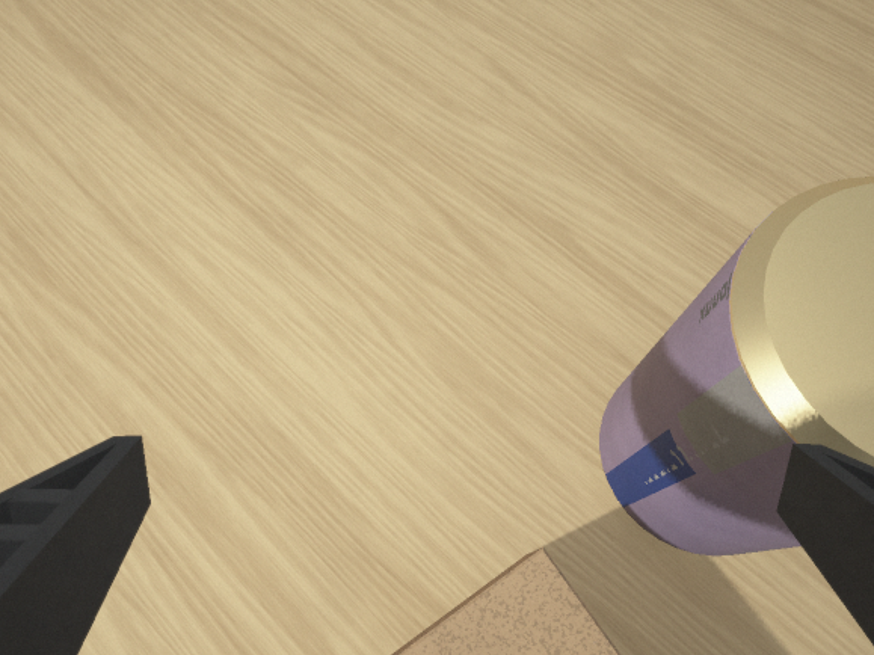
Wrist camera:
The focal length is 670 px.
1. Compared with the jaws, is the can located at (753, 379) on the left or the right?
right
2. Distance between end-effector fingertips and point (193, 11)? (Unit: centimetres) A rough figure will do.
30 cm
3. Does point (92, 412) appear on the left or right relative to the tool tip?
left
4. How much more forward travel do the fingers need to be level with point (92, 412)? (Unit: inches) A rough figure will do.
5 in
